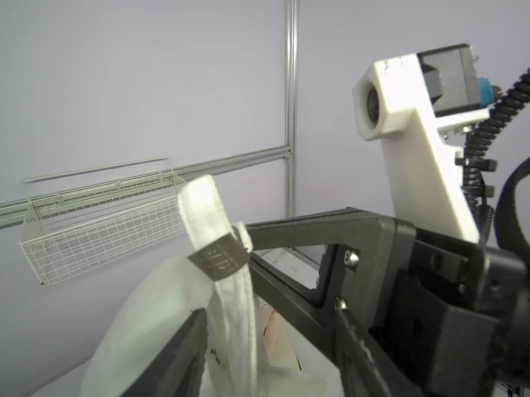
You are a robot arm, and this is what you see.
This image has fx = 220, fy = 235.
How wide is the metal adjustable buckle, so I know how far to open the claw? Use a full sentence.

For the metal adjustable buckle, the width is 19 mm.

So how far is the hanging strap seen at x=237, y=330 from the metal adjustable buckle seen at x=219, y=263? Use a full sentence.

The straight-line distance between the hanging strap and the metal adjustable buckle is 27 mm.

What is the depth value of the metal adjustable buckle? Use a full sentence.

In this image, the depth of the metal adjustable buckle is roughly 91 mm.

